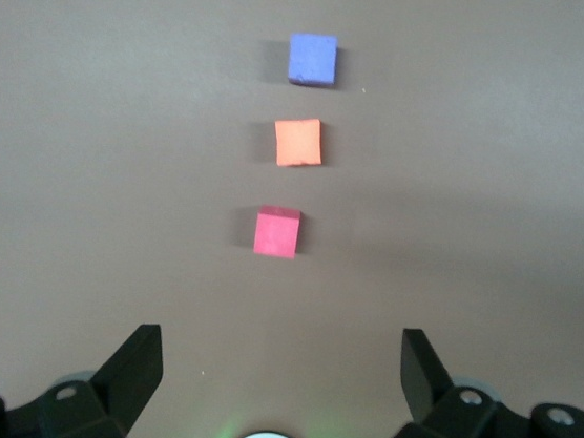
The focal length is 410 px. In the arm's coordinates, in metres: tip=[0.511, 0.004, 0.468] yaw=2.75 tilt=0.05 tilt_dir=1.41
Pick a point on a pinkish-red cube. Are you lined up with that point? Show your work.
Pinkish-red cube: at (278, 232)
Going straight down, the gripper lands at: (298, 196)
Gap right in the image ≈ -0.028 m
Gap up in the image ≈ -0.045 m
Image right, in the arm's axes = (cos(yaw), sin(yaw)) = (cos(2.75), sin(2.75)) = (-0.924, 0.382)
Image up, in the arm's axes = (-sin(yaw), cos(yaw)) = (-0.382, -0.924)
Move = gap right · image right + gap up · image up = -0.028 · (-0.924, 0.382) + (-0.045) · (-0.382, -0.924) = (0.043, 0.031) m
Goal = tip + move = (0.511, 0.004) + (0.043, 0.031) = (0.554, 0.035) m
Length of the move = √(0.043² + 0.031²) = 0.053 m
Lined up (within 0.02 m)? 0.053 ≥ 0.02, so no
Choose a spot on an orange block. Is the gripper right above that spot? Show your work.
Orange block: at (299, 142)
Going straight down, the gripper lands at: (298, 196)
Gap right in the image ≈ 0.005 m
Gap up in the image ≈ 0.083 m
Image right, in the arm's axes = (cos(yaw), sin(yaw)) = (cos(2.75), sin(2.75)) = (-0.924, 0.382)
Image up, in the arm's axes = (-sin(yaw), cos(yaw)) = (-0.382, -0.924)
Move = gap right · image right + gap up · image up = 0.005 · (-0.924, 0.382) + 0.083 · (-0.382, -0.924) = (-0.036, -0.075) m
Goal = tip + move = (0.511, 0.004) + (-0.036, -0.075) = (0.475, -0.071) m
Length of the move = √((-0.036)² + (-0.075)²) = 0.083 m
Lined up (within 0.02 m)? 0.083 ≥ 0.02, so no
